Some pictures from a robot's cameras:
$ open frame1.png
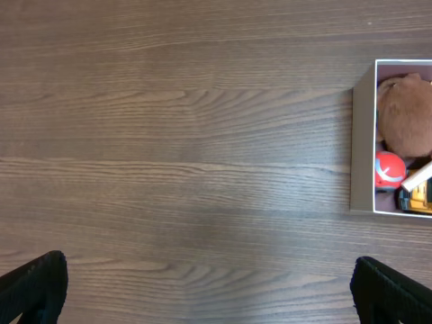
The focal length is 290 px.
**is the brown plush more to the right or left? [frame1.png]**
Right

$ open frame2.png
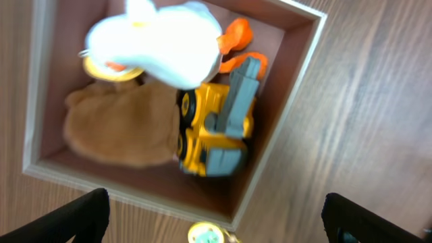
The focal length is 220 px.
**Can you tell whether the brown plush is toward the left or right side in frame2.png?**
Left

